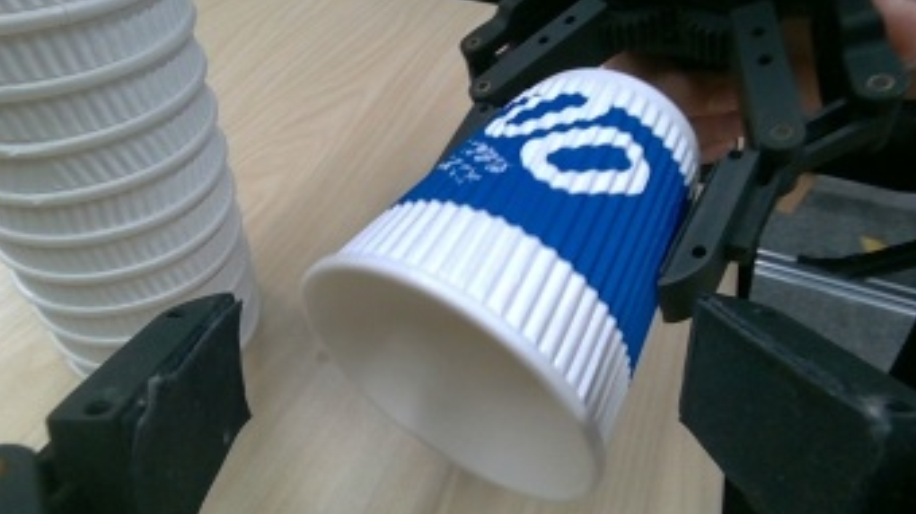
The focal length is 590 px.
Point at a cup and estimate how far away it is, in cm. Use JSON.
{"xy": [480, 308], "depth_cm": 10.3}
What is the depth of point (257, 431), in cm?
21.0
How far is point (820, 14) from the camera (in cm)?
15.0
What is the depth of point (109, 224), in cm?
16.4
